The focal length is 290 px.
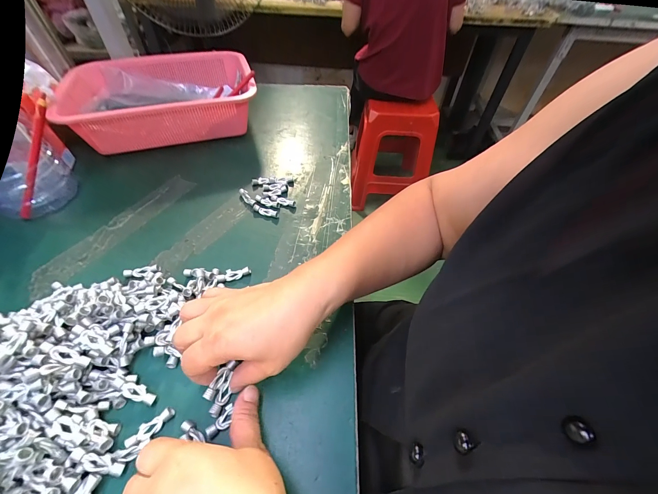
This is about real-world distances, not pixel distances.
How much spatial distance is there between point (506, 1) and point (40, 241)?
2.169 m

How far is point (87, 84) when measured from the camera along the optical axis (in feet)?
1.657

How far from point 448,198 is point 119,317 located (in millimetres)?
338

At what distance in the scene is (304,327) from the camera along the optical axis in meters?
0.224

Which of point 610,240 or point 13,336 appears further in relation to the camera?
point 13,336

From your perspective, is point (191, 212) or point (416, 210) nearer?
point (416, 210)

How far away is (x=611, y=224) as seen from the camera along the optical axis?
0.479 ft

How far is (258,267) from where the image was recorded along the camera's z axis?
1.132ft

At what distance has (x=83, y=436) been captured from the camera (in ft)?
0.738

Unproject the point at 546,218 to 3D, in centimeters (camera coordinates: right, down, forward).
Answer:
(12.8, -1.7, 17.0)

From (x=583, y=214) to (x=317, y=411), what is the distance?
9.38 inches

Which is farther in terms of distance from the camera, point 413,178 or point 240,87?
point 413,178

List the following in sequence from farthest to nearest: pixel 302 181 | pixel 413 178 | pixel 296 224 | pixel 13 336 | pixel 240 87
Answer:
pixel 413 178 > pixel 240 87 > pixel 302 181 > pixel 296 224 > pixel 13 336

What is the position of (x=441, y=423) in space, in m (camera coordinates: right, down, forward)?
(0.063, 0.099, 0.162)

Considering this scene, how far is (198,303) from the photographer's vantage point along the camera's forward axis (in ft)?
0.831

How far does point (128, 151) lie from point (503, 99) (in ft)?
6.369

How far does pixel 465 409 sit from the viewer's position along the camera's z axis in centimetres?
15.5

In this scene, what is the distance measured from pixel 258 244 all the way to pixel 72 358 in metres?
0.201

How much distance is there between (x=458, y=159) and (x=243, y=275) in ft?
6.241

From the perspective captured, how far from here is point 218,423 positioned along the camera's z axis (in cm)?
24.1

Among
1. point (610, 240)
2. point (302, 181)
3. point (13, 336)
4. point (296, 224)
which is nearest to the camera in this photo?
point (610, 240)

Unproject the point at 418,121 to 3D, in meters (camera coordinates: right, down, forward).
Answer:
(0.370, -0.519, 1.198)

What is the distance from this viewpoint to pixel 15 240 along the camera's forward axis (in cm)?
36.9
